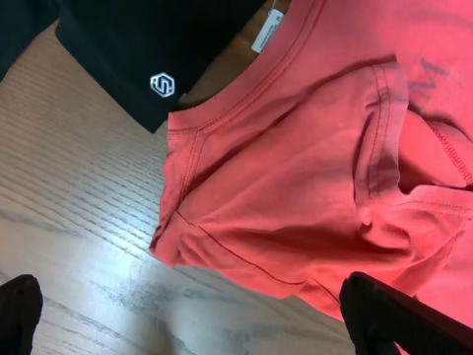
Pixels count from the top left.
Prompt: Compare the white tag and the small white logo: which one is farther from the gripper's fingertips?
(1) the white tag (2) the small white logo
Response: (1)

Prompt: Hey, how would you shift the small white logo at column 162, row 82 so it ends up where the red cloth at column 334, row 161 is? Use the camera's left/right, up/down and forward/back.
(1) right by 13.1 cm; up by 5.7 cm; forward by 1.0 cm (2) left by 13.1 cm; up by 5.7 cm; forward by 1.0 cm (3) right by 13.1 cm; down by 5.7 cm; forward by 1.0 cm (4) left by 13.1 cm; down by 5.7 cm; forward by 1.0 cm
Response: (3)

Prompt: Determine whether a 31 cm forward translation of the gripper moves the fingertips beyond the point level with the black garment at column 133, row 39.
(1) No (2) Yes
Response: (2)

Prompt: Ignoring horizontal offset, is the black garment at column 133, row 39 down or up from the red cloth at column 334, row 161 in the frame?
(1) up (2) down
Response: (1)

